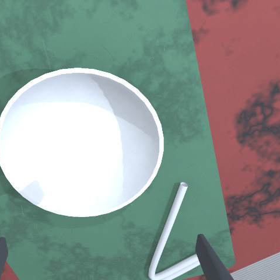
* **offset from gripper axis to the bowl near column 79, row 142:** left: 1.6 cm, then up: 0.6 cm
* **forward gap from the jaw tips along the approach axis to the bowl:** 10.4 cm
